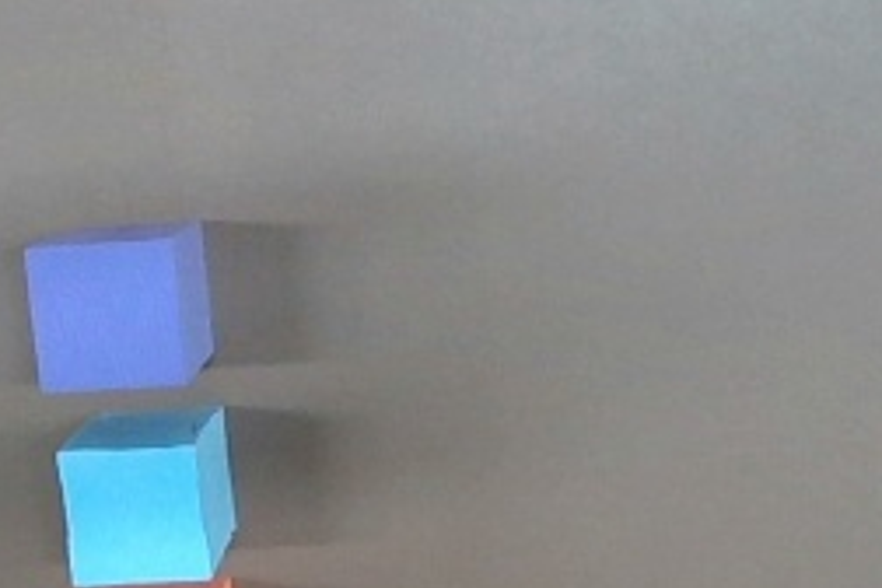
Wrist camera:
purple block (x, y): (x=120, y=309)
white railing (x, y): No white railing in this image.
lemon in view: N.
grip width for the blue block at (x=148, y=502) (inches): 2.9
